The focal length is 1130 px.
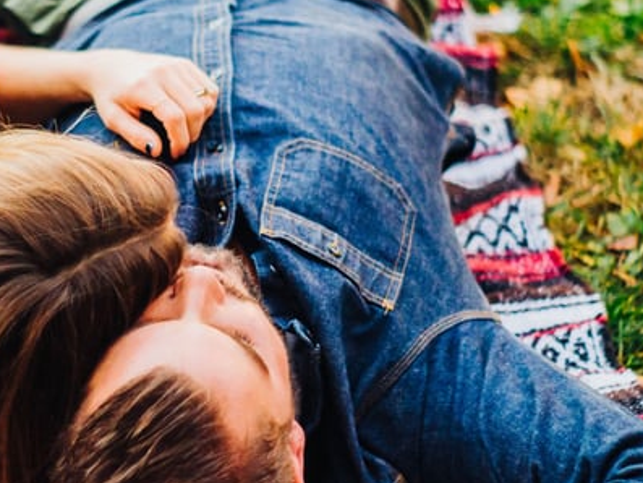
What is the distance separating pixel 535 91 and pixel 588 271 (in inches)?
32.8

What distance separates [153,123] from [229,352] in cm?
72

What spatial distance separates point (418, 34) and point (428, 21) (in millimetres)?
65

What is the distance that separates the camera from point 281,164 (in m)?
2.38

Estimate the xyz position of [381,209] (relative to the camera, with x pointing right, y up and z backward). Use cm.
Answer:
(13, 7, -245)

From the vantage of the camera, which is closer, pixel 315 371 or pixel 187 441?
pixel 187 441

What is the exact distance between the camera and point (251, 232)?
2347 millimetres

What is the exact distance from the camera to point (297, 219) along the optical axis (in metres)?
2.33

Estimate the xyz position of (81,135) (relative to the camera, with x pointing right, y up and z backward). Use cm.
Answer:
(-54, 24, -250)

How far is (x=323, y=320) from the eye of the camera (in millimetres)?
2256

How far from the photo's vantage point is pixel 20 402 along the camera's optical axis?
193 cm

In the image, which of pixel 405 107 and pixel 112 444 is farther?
pixel 405 107

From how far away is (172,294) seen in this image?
203cm

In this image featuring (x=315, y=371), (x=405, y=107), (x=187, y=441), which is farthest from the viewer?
(x=405, y=107)

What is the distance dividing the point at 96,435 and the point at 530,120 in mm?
2157

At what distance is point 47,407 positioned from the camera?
6.42ft

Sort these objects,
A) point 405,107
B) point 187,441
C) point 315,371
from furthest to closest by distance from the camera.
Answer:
point 405,107, point 315,371, point 187,441

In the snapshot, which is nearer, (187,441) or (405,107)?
(187,441)

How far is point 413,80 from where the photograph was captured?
2.84 metres

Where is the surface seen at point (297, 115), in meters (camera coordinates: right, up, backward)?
(-0.05, 0.27, -2.45)

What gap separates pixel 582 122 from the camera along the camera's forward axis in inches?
143

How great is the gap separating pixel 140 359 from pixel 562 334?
138 cm

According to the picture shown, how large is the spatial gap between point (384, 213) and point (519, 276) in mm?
761
